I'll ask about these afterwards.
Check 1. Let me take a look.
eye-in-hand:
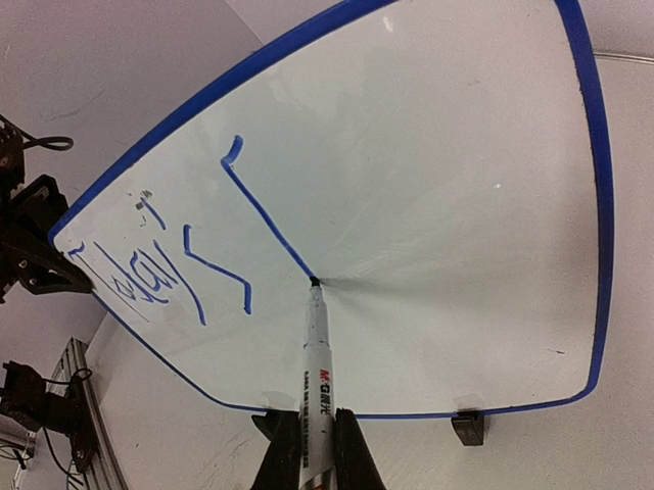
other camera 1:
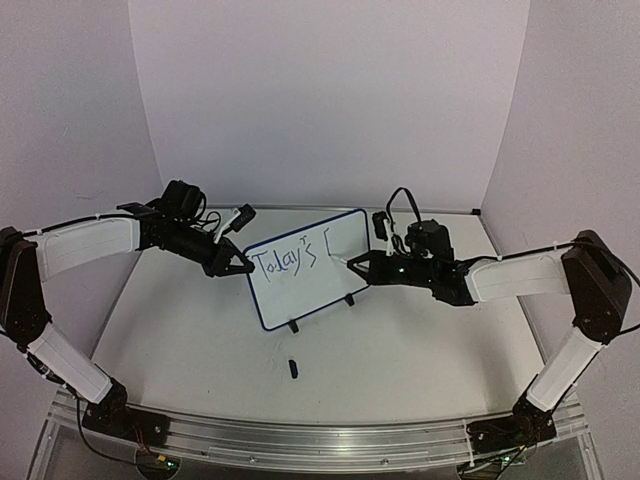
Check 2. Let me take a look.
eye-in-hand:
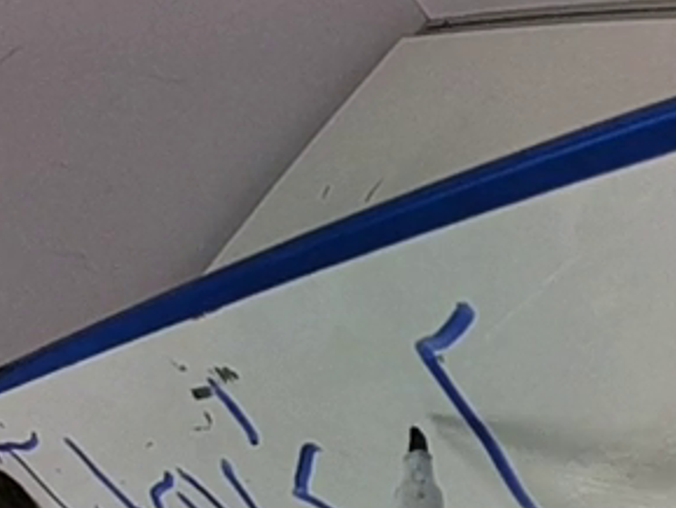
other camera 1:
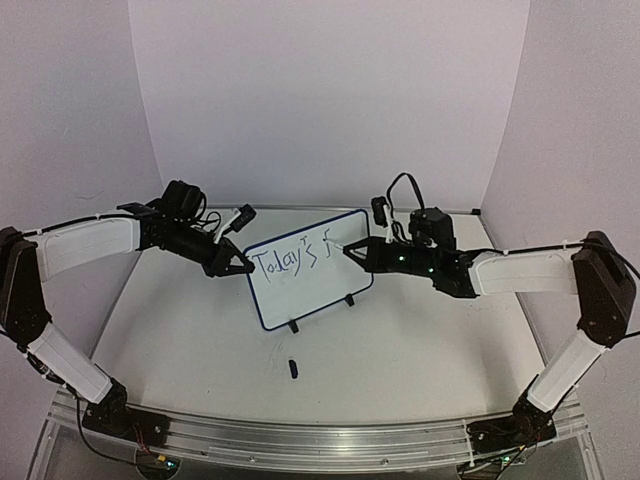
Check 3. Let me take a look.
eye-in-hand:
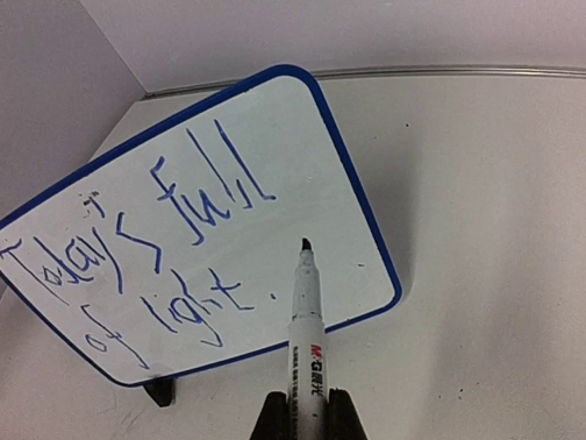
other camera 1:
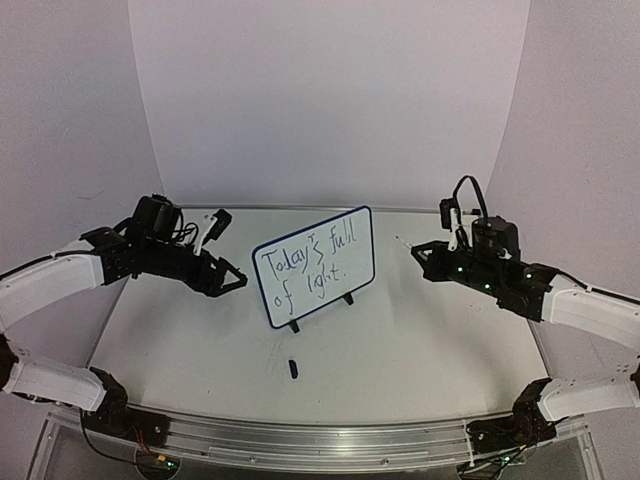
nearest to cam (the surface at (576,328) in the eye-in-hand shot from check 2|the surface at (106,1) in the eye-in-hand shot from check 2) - The surface at (576,328) in the eye-in-hand shot from check 2
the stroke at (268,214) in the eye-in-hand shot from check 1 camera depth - 13 cm
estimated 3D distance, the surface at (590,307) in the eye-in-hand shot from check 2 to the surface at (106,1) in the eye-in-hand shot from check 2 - 64 cm
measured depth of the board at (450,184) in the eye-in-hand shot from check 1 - 10 cm
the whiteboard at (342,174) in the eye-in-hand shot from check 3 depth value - 25 cm
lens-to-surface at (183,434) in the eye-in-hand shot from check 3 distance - 34 cm
